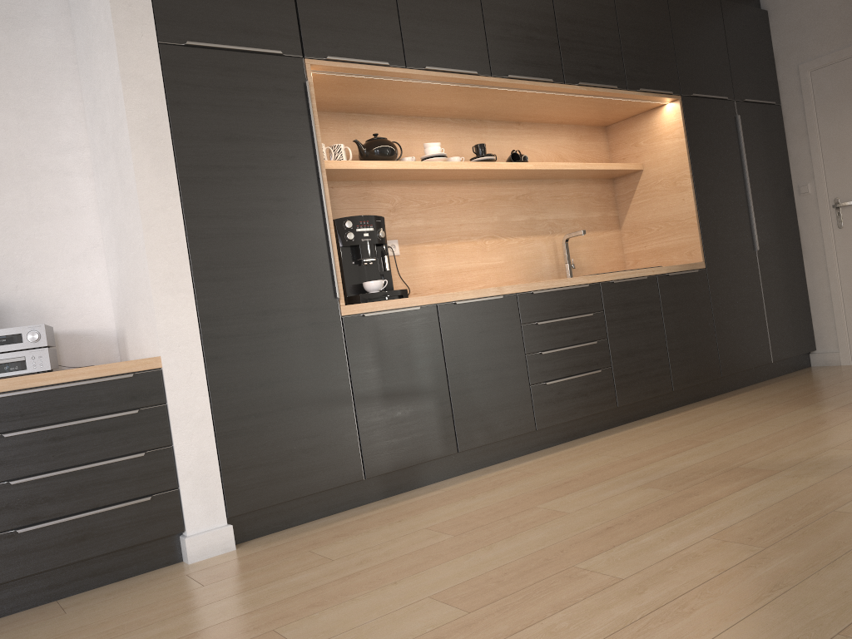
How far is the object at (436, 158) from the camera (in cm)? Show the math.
Edge pixels: (420, 158), (449, 158)
Physical size: about 15.3 cm
Apparent size = 449 - 420 = 29 px
Focal length: about 740 px
Distance = focal length * physical size / apparent size = 740 * 15.3 / 29 = 390.4 cm
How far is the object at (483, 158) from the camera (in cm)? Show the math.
Edge pixels: (470, 158), (497, 158)
Physical size: about 15.3 cm
Apparent size = 497 - 470 = 27 px
Distance = focal length * physical size / apparent size = 740 * 15.3 / 27 = 419.3 cm
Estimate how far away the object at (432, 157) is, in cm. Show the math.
Edge pixels: (420, 158), (447, 156)
Physical size: about 14.5 cm
Apparent size = sqrt((447 - 420)^2 + (158 - 156)^2) = 27 px
Distance = focal length * physical size / apparent size = 740 * 14.5 / 27 = 397.4 cm
